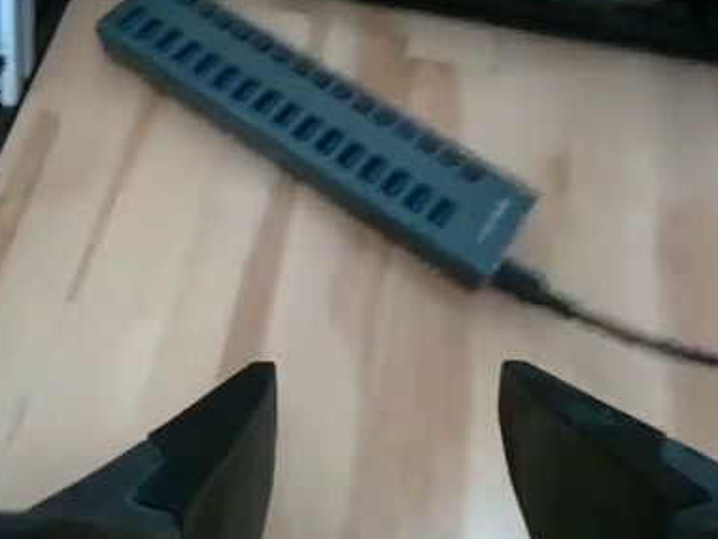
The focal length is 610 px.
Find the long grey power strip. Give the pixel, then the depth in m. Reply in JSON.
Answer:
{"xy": [318, 127], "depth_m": 0.285}

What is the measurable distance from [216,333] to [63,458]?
0.252ft

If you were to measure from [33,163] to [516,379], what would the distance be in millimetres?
270

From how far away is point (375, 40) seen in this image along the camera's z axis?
34.1 cm

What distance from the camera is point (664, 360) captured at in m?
0.278

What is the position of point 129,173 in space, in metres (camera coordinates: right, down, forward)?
(-0.110, -0.046, 0.288)

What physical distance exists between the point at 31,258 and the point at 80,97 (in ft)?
0.301

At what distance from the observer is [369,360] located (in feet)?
0.859

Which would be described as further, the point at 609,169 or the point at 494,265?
the point at 609,169

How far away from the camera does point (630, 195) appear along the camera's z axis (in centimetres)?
31.5

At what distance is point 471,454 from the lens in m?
0.250

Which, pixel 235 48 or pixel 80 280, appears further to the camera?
pixel 235 48

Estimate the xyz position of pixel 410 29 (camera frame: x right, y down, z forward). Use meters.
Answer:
(0.029, -0.135, 0.348)

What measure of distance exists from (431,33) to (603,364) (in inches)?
7.93

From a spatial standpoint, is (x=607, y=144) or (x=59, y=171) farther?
(x=607, y=144)

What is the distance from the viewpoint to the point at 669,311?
0.948 feet

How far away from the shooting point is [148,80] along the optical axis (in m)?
0.313

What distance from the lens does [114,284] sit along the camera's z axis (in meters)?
0.263
